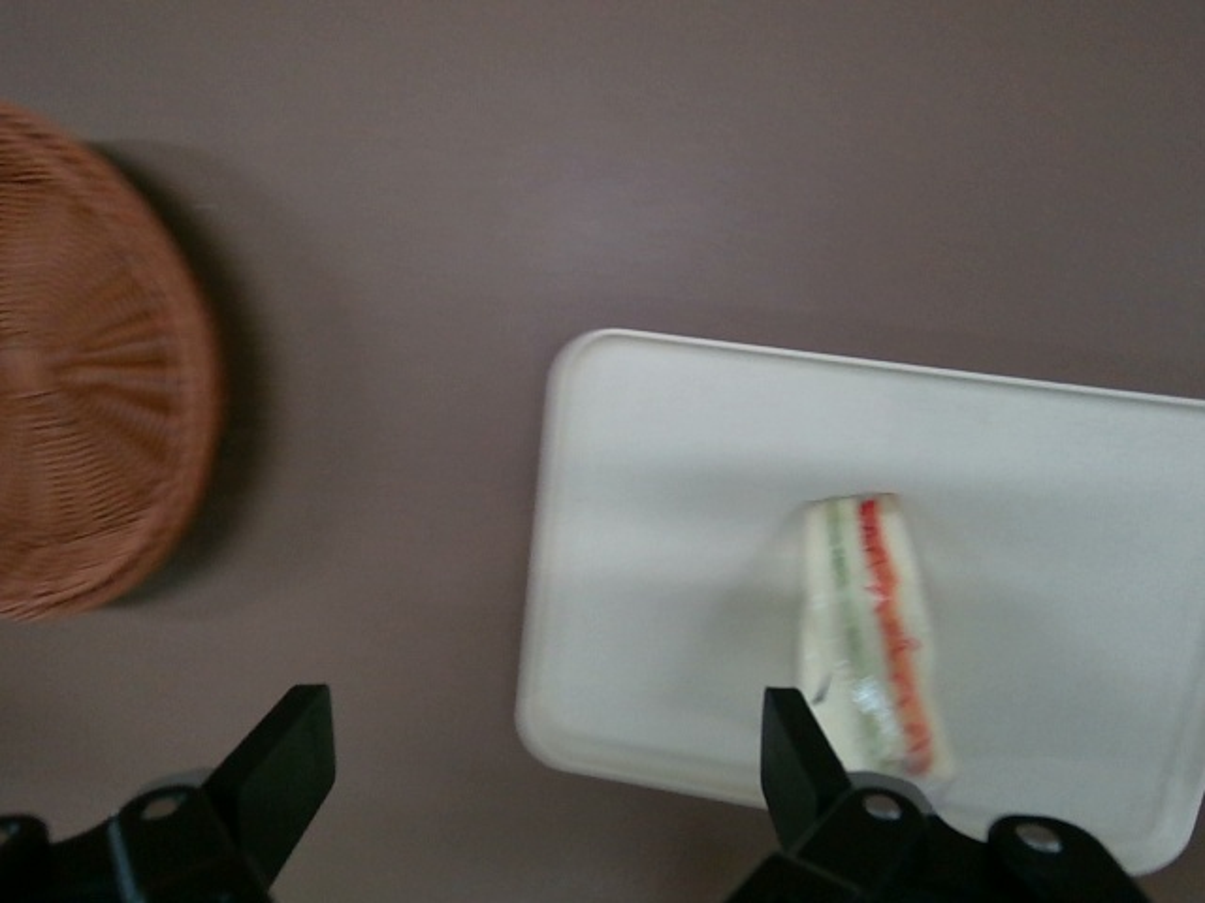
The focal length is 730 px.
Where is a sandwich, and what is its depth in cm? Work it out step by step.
Position in the image: (870, 631)
Opposite edges: (798, 655), (930, 635)
Span in pixels = sqrt((930 - 798)^2 + (655 - 635)^2) = 134 px
Real span: about 6.9 cm
Depth = focal length * real span / span in pixels = 730 * 6.9 / 134 = 37.6 cm
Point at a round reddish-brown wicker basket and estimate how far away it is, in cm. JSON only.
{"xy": [85, 452], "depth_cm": 45.4}
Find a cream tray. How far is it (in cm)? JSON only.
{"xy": [678, 490], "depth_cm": 41.3}
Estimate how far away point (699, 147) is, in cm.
38.0
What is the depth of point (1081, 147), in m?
0.35
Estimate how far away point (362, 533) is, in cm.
44.8
